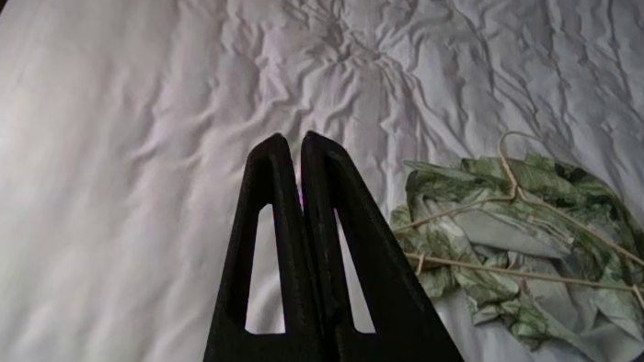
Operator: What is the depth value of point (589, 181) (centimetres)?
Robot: ~83.8 centimetres
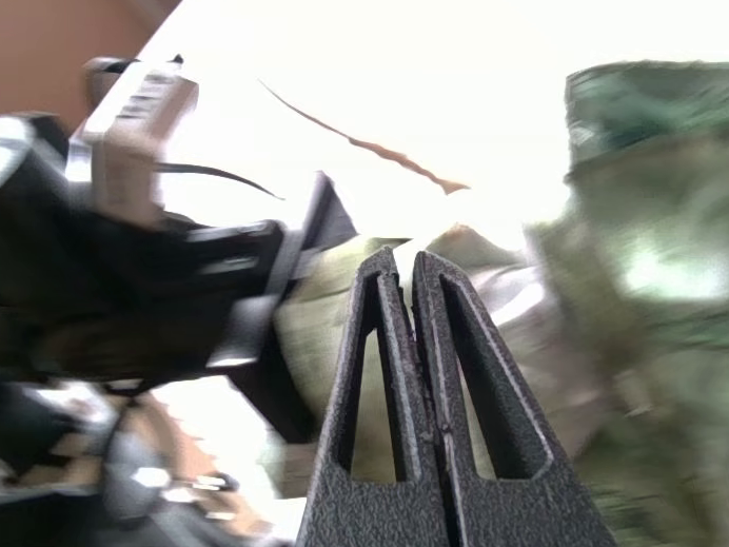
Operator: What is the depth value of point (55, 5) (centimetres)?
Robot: ~170.1 centimetres
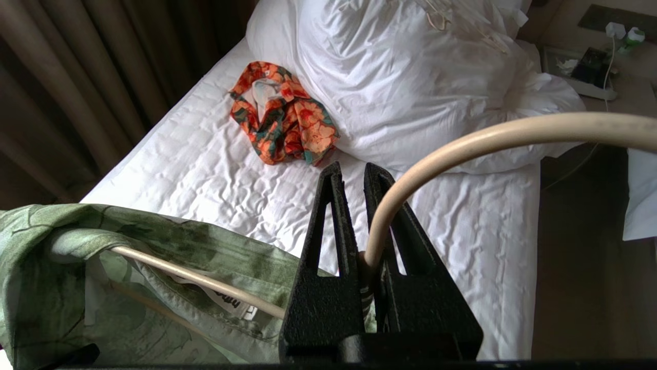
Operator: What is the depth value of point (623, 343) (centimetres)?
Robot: ~134.9 centimetres
